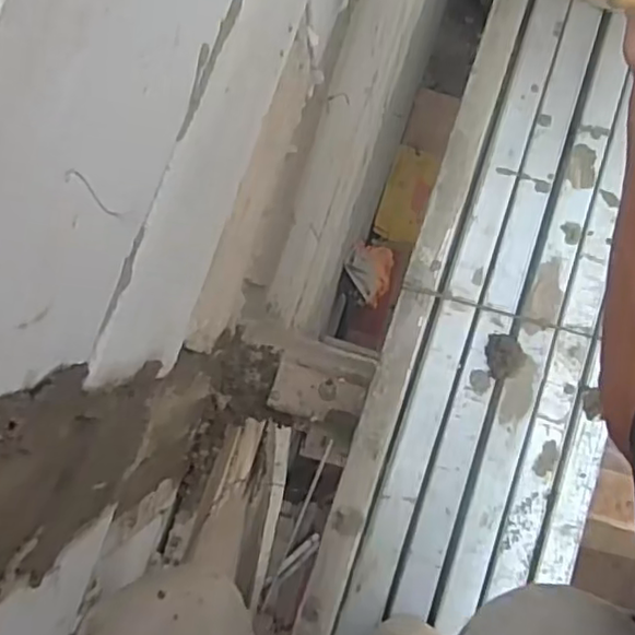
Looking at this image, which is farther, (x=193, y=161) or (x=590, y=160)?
(x=590, y=160)

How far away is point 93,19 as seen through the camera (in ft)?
0.85

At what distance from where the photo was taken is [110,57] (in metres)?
0.28

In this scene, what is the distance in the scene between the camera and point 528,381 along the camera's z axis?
687 mm

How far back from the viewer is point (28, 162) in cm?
25.6

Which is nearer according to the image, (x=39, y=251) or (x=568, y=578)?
(x=39, y=251)

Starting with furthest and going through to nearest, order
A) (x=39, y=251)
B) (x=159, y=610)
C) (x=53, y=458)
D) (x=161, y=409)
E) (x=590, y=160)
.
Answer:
1. (x=590, y=160)
2. (x=161, y=409)
3. (x=159, y=610)
4. (x=53, y=458)
5. (x=39, y=251)

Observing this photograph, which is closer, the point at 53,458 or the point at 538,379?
the point at 53,458

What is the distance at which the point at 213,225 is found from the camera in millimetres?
558

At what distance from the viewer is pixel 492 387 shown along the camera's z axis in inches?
27.19

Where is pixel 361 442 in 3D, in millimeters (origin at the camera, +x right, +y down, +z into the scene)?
(48, 122, 700)

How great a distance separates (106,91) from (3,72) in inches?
3.08

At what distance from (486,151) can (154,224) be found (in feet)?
1.37

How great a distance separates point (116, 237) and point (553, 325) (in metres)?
0.48

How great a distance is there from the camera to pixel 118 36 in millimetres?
283

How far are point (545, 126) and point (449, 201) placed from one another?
138 mm

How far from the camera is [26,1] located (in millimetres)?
214

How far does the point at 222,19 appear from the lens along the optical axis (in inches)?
15.72

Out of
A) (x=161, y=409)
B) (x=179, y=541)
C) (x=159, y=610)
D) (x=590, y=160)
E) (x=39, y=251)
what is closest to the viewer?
(x=39, y=251)

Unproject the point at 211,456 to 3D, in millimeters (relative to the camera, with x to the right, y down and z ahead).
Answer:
(-116, 153, 806)

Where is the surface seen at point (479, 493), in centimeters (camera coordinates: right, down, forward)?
(16.6, 17.4, 69.0)

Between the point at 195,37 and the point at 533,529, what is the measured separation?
56.5cm

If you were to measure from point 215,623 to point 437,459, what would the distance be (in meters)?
0.25
